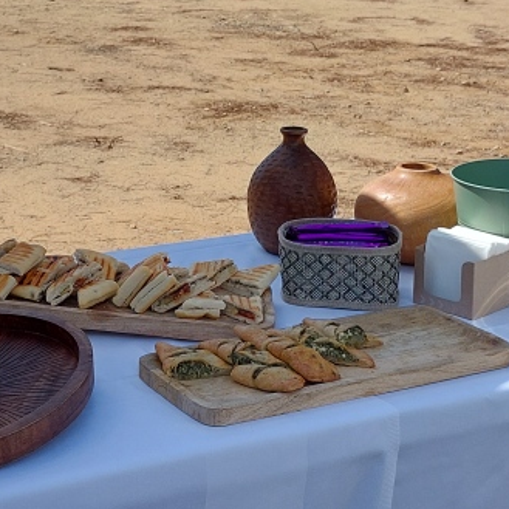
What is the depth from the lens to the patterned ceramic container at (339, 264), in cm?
213.3
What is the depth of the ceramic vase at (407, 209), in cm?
228.1
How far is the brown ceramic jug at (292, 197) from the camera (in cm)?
232.4
